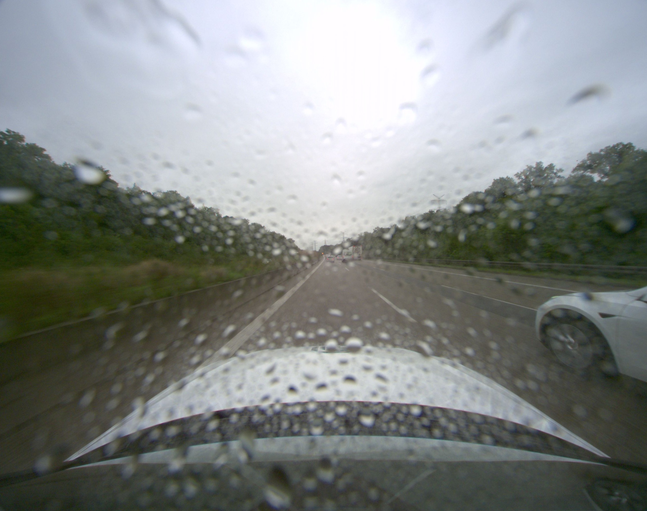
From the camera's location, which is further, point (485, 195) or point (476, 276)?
point (485, 195)

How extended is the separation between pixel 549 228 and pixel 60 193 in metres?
66.9

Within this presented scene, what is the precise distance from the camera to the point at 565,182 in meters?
64.2

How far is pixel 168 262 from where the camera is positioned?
17.8ft

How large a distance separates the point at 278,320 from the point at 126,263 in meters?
3.27

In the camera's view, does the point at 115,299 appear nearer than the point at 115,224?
Yes

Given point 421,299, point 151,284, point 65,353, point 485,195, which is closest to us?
point 65,353

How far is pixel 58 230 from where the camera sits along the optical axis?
33.0m

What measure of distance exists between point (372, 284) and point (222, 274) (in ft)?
24.9

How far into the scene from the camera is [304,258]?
29348 millimetres

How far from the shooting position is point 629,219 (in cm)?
1321

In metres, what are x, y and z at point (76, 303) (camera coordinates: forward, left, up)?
(3.14, 3.26, -0.63)

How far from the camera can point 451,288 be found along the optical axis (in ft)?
34.7

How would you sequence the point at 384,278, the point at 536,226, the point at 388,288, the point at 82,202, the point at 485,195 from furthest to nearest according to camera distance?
the point at 485,195
the point at 82,202
the point at 536,226
the point at 384,278
the point at 388,288

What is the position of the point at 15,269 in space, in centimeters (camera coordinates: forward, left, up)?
(254, 328, -16)

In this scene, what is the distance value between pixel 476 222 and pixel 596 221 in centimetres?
6330

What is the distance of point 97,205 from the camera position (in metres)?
42.9

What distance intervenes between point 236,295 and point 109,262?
3.49 metres

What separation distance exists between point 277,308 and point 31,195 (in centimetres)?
4956

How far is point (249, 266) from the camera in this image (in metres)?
10.2

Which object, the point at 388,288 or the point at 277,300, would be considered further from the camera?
the point at 388,288

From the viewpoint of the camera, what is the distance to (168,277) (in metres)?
5.01

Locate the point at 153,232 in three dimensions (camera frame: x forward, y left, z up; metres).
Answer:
(55.17, 39.70, 4.83)
